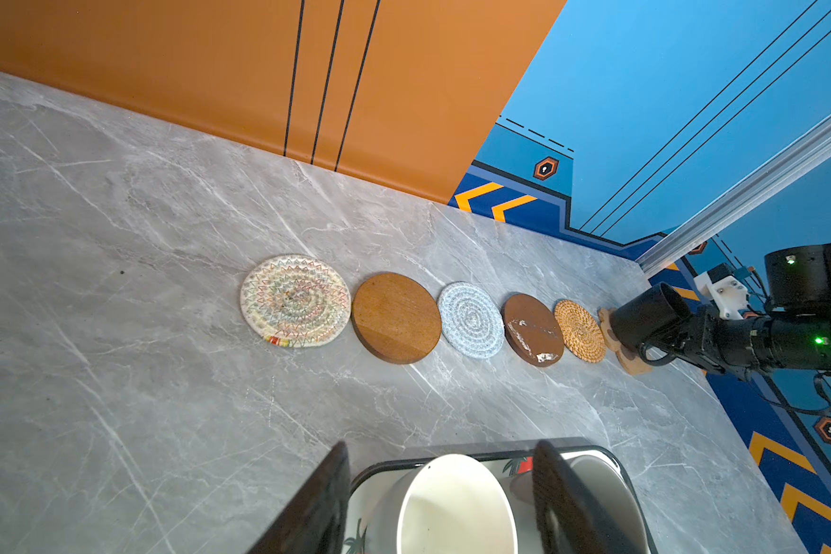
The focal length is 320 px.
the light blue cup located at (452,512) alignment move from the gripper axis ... Right: 10 mm; down: 186 mm.
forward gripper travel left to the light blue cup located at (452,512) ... 90 mm.
